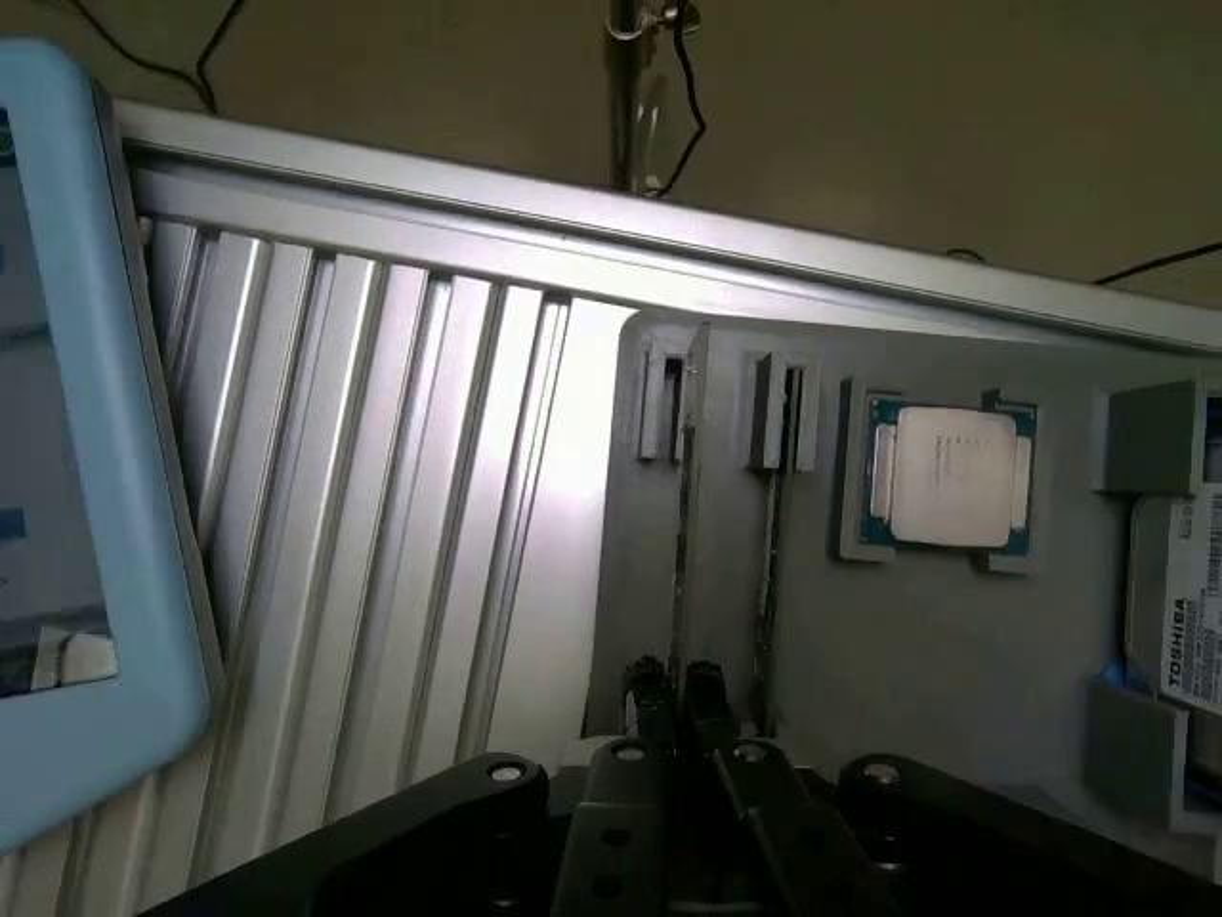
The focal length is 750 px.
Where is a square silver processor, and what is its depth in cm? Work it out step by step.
Location: (951, 467)
Edges: (876, 471), (1030, 483)
Size in the image = √((1030 − 876)² + (483 − 471)²) = 154 px
True size ≈ 4.9 cm
Depth = focal length × true size ÷ size in the image = 750 × 4.9 ÷ 154 = 23.9 cm
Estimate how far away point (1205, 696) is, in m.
0.20
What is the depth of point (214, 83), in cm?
105.5
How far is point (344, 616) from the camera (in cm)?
24.8
